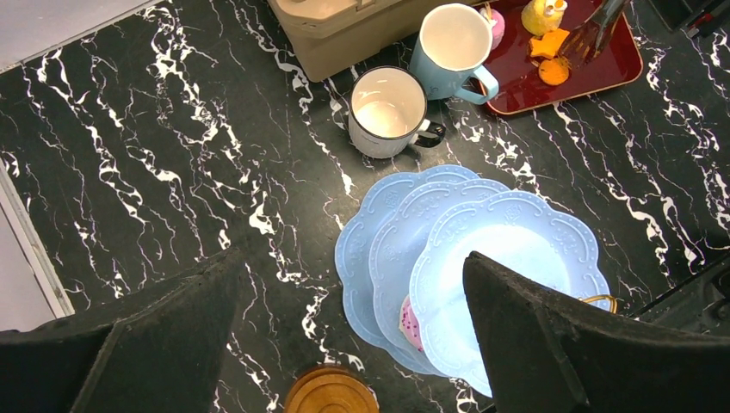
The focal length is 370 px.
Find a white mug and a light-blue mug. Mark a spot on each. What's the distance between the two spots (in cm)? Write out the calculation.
White mug: at (388, 124), depth ~ 41.8 cm
Light-blue mug: at (452, 49), depth ~ 41.7 cm
Offset in the image plane ~ 11.1 cm
Depth offset = 41.8 - 41.7 = 0.1 cm
Straight-line distance = sqrt(offset in the image plane**2 + depth offset**2) = sqrt(11.1**2 + 0.1**2) = 11.1 cm
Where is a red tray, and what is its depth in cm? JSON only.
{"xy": [615, 69], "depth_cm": 53.9}
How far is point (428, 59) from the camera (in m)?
0.416
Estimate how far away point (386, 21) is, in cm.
44.3
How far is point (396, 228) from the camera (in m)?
0.356
